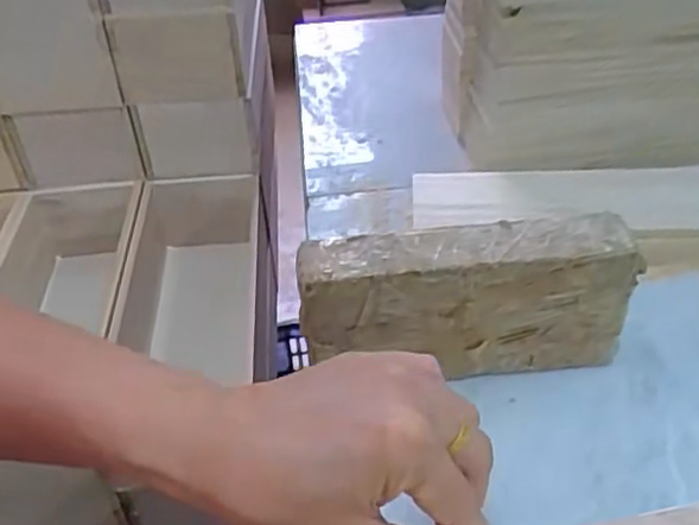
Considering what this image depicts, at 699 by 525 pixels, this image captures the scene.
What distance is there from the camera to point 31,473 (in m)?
0.64

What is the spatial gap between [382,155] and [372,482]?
0.53 m

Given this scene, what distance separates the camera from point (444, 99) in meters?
0.77

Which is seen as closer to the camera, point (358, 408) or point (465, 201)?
point (358, 408)

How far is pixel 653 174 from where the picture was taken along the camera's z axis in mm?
626

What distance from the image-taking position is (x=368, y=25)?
38.70 inches

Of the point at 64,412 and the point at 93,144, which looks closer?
the point at 64,412

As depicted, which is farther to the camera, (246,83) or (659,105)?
(246,83)

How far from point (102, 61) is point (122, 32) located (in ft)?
0.14

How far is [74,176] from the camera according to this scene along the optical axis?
33.02 inches

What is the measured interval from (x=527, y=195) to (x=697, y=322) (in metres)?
0.17

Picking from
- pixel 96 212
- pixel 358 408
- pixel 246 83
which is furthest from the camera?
pixel 96 212

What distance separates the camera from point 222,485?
279 mm

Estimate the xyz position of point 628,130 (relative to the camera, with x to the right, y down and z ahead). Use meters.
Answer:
(0.250, -0.119, 0.673)

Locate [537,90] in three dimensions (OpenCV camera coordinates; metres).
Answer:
(0.157, -0.143, 0.632)

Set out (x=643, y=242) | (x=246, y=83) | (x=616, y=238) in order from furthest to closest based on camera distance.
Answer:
1. (x=246, y=83)
2. (x=643, y=242)
3. (x=616, y=238)

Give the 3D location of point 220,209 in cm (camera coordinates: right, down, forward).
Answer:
(-14.6, -6.0, 86.4)

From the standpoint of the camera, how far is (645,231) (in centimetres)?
57.4

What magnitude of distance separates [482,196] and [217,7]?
1.088 feet

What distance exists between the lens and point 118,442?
0.933ft

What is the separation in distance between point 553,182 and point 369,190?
0.17 m

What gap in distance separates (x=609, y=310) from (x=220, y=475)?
300 millimetres

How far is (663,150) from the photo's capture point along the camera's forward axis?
0.69 m
